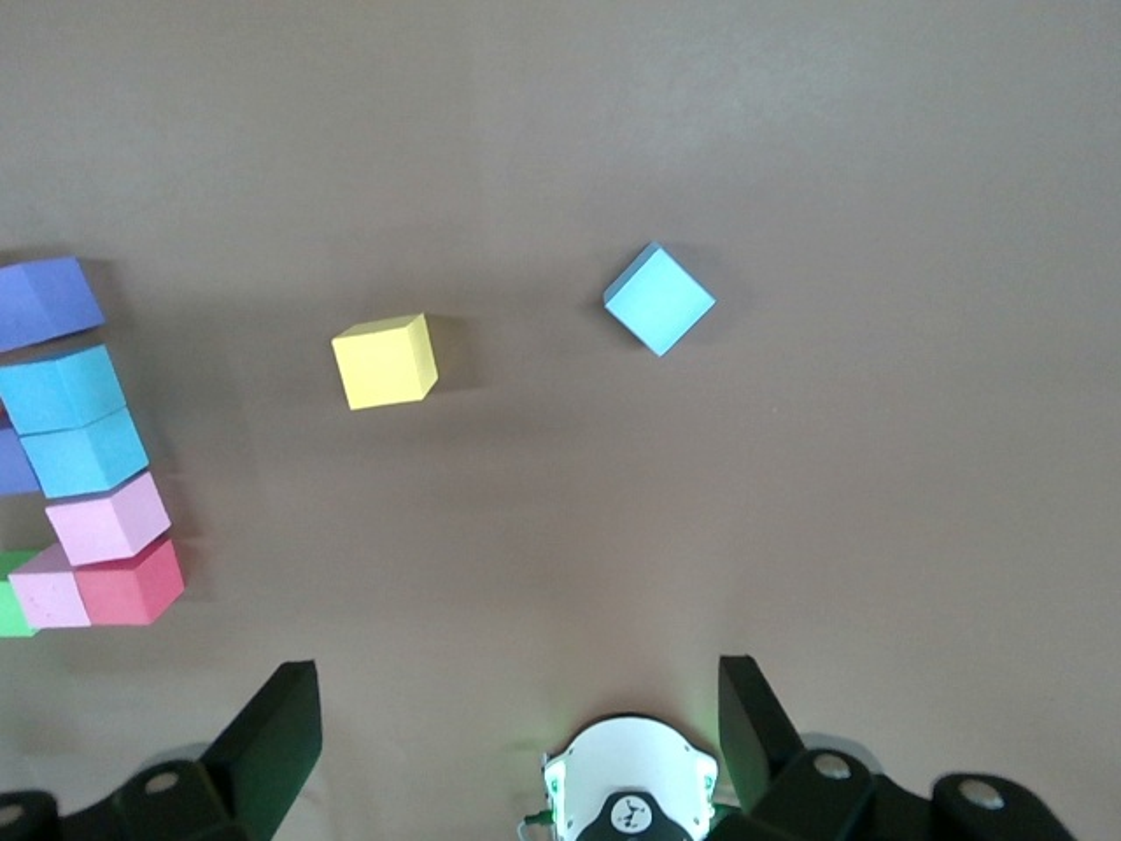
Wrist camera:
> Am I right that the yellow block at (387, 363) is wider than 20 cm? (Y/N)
N.
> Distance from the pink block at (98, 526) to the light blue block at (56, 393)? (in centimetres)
Straight line: 12 cm.
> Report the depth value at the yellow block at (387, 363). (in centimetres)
I'd estimate 54 cm.
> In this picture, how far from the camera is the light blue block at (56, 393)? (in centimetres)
The depth is 56 cm.
